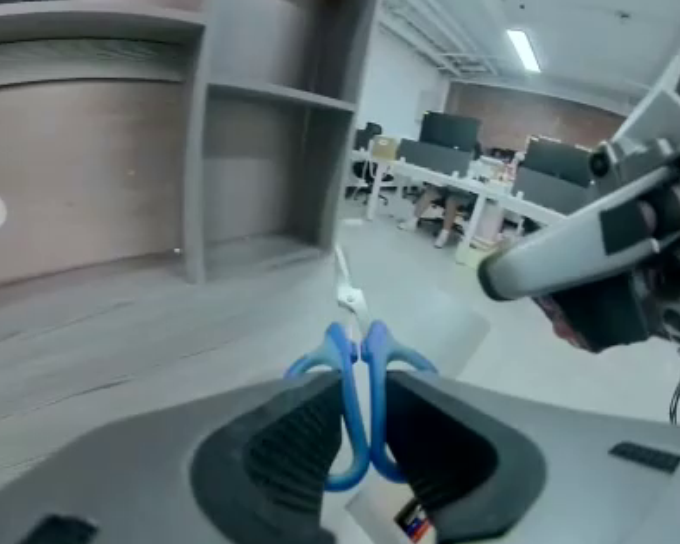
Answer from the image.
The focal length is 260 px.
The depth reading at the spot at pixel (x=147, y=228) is 0.34 m.
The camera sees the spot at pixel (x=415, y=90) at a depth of 3.48 m.
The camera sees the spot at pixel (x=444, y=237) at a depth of 2.63 m.
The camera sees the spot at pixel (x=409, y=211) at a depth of 3.41 m.
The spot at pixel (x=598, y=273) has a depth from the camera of 0.07 m.
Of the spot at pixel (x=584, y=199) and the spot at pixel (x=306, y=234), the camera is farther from the spot at pixel (x=584, y=199).
